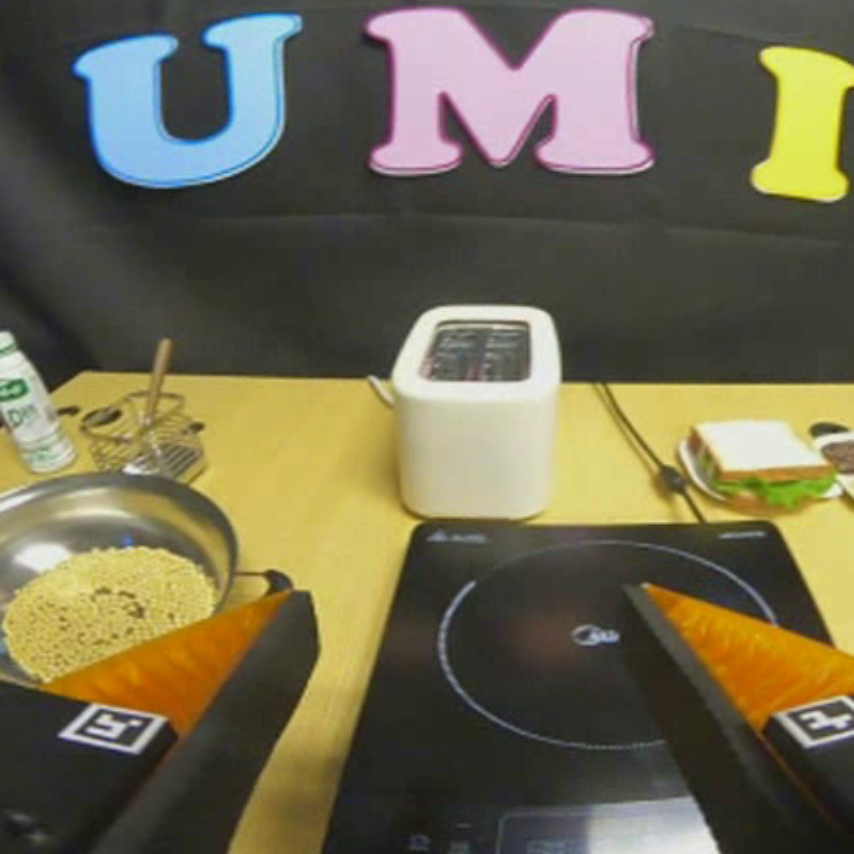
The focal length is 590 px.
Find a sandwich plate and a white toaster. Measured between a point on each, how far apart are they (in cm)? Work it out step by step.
Sandwich plate: at (762, 457), depth ≈ 47.9 cm
White toaster: at (477, 415), depth ≈ 41.8 cm
Gap across the image ≈ 26.6 cm
Depth gap = 47.9 − 41.8 = 6.1 cm
Distance = √(gap across the image² + depth gap²) = √(26.6² + 6.1²) = 27.3 cm
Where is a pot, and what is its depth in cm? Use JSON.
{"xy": [0, 531], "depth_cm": 35.9}
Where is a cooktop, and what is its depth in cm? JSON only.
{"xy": [560, 704], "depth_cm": 27.0}
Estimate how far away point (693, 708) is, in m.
0.091
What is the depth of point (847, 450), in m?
0.541
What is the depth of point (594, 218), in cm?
75.9
